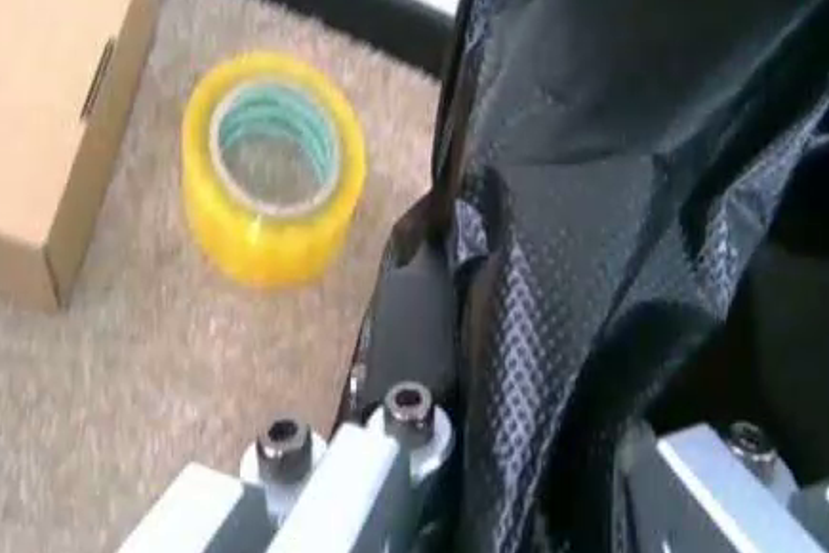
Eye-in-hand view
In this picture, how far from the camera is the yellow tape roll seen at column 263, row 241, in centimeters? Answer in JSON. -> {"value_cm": 37.5}
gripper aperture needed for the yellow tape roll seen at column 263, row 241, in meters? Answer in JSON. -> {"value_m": 0.114}
